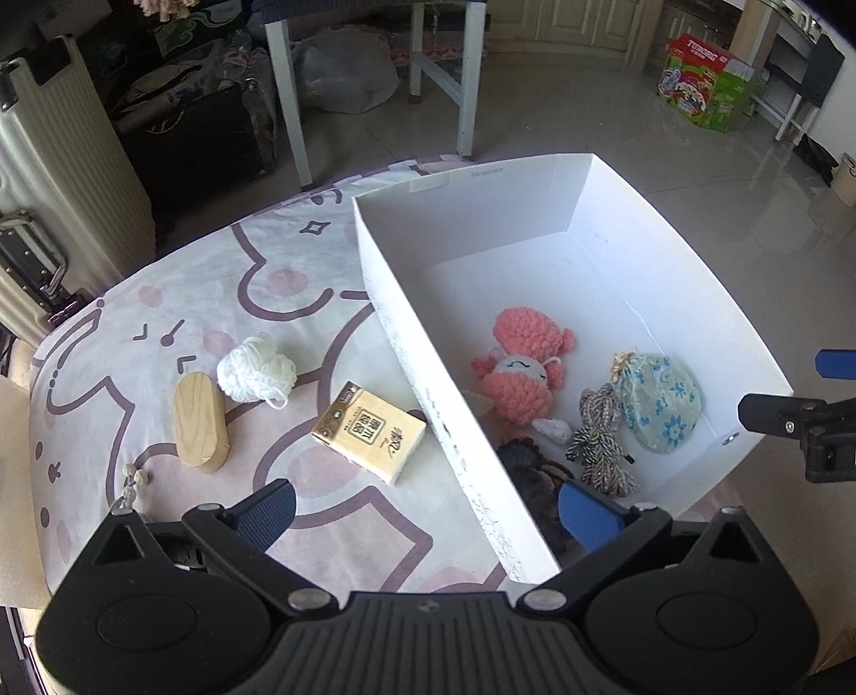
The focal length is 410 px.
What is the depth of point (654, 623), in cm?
5.2
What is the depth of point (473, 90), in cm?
54.7
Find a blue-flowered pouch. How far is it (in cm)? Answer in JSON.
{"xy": [660, 401], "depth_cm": 31.7}
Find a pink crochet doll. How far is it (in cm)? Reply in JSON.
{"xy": [521, 368], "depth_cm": 29.5}
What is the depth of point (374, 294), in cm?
33.8
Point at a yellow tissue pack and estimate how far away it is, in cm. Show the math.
Position in the image: (369, 430)
Edges: (330, 405), (411, 455)
Span in the image = sqrt((411 - 330)^2 + (455 - 405)^2) = 95 px
Actual span: about 7.3 cm
Depth = focal length * actual span / span in the image = 410 * 7.3 / 95 = 31.5 cm
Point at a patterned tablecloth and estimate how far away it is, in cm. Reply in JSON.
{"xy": [257, 256], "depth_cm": 39.5}
